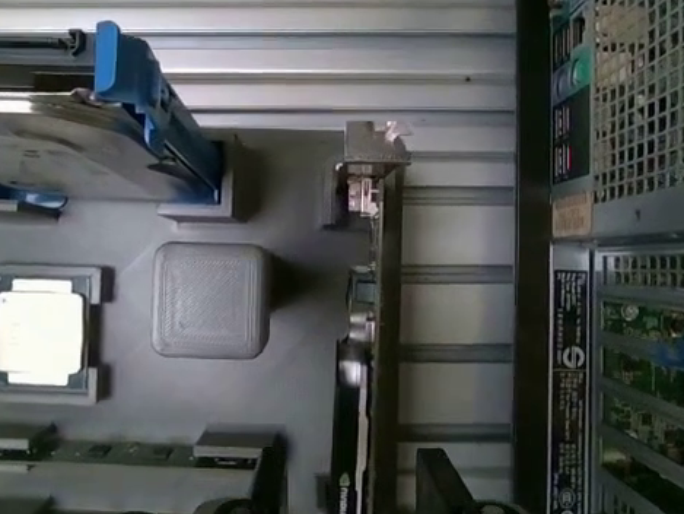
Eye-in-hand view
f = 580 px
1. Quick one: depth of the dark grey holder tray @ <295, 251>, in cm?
28.4 centimeters
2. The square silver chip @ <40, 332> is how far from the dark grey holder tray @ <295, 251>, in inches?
5.0 inches
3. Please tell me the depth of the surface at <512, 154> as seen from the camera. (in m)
0.296 meters
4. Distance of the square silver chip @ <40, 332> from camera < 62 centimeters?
yep
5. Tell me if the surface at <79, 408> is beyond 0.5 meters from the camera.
nope
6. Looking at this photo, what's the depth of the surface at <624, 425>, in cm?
24.9 centimeters
